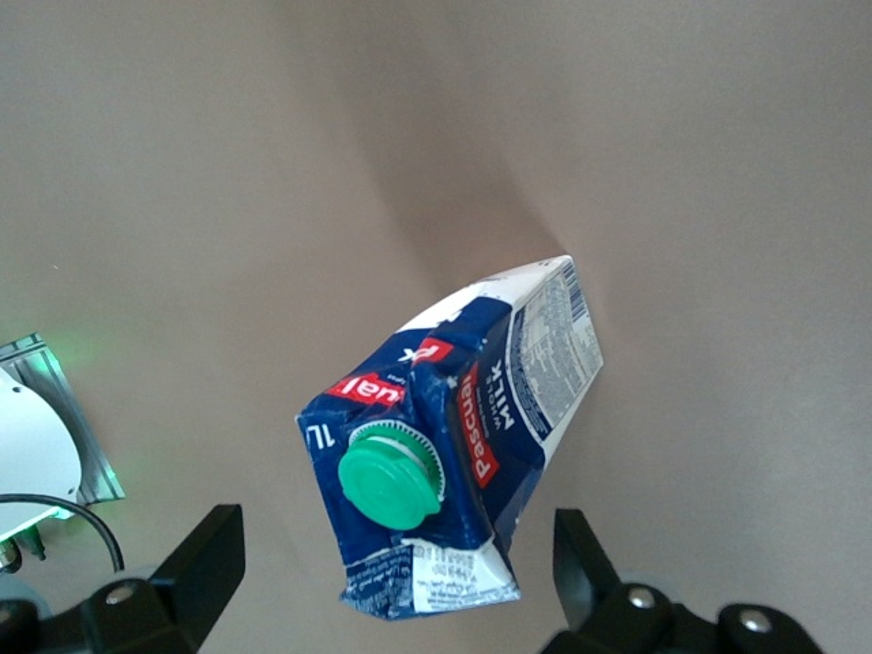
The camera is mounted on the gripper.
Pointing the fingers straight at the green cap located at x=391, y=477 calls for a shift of 0 centimetres left and 2 centimetres up.
